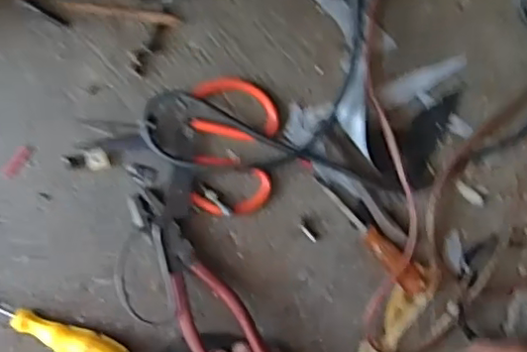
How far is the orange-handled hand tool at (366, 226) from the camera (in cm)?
54.9
